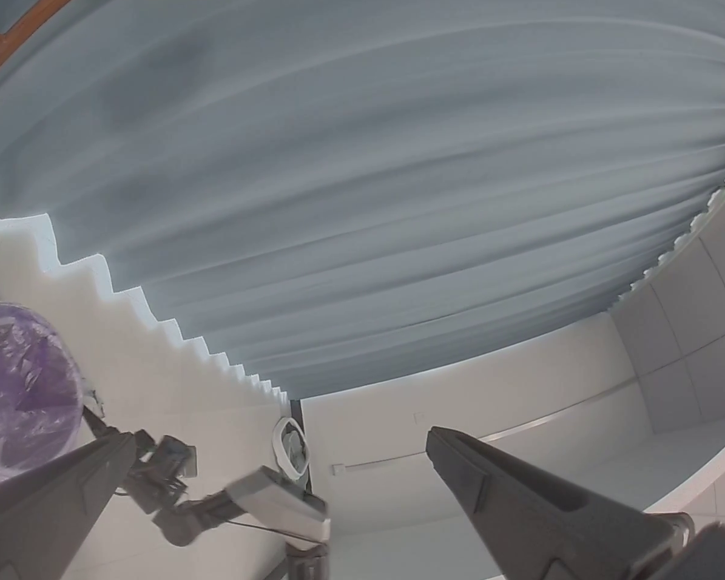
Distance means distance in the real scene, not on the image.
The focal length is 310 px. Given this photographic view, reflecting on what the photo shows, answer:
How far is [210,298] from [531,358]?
2.52 metres

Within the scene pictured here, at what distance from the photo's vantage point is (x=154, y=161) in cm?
46.3

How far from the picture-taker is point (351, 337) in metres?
1.47

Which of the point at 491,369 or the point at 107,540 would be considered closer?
the point at 107,540

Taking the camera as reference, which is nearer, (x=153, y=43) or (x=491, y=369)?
(x=153, y=43)

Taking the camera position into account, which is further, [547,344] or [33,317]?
[547,344]

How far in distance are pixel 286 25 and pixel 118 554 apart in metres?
1.17

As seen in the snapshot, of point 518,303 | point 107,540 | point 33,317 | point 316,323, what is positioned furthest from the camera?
point 518,303

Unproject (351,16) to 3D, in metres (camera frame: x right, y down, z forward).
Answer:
(0.009, -0.392, 0.369)

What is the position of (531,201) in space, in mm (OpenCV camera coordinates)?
(503, -249, 887)

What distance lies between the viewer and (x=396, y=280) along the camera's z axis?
1.10 meters

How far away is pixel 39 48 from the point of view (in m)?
0.20

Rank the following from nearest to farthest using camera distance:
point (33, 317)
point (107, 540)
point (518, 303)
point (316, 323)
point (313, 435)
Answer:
point (33, 317) < point (107, 540) < point (316, 323) < point (518, 303) < point (313, 435)

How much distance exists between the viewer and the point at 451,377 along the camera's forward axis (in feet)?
8.22

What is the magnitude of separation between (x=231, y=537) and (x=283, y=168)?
1408 millimetres

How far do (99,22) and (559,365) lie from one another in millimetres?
3138

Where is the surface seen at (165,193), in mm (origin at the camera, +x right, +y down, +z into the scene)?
(-391, -201, 539)

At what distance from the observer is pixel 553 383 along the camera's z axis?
2438 millimetres

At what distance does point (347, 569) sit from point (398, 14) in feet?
8.56

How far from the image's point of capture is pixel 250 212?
0.72 metres

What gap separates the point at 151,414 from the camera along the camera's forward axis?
2.648ft

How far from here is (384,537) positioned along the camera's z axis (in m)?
2.08

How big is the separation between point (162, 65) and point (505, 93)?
2.060 feet
